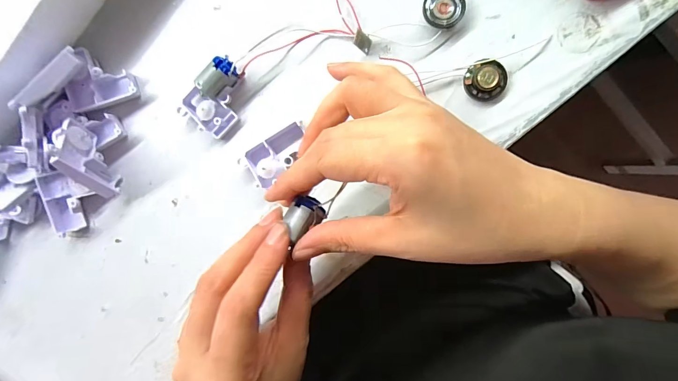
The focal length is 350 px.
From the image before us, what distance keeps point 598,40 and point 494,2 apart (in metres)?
0.068

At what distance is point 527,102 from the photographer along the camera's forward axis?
0.228m

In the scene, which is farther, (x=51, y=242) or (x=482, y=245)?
(x=51, y=242)

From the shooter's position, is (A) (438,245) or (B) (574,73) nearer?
(A) (438,245)

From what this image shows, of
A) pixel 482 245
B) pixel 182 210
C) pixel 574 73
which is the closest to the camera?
pixel 482 245

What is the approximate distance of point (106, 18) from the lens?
26.0 cm

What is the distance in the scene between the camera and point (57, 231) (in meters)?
0.264

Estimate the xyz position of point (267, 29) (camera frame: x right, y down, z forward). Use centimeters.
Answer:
(-4.9, -11.1, 24.3)

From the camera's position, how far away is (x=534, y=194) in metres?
0.162

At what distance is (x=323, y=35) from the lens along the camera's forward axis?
0.792ft

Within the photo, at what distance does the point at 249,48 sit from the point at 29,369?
312 mm

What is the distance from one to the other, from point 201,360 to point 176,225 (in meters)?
0.122

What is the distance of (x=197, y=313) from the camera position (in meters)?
0.169

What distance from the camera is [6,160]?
9.84 inches

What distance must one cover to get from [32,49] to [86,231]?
13.0 cm

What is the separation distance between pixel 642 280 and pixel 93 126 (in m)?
0.378

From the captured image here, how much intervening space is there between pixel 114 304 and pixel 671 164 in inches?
36.84

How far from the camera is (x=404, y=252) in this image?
168mm

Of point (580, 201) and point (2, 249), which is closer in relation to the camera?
point (580, 201)

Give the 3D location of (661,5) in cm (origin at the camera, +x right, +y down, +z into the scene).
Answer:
(19.6, -11.2, 21.5)

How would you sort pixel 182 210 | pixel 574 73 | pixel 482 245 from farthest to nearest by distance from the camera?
1. pixel 182 210
2. pixel 574 73
3. pixel 482 245

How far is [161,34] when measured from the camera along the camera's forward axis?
0.847 feet

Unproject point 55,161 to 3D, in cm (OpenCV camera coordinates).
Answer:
(-17.7, -1.8, 22.1)
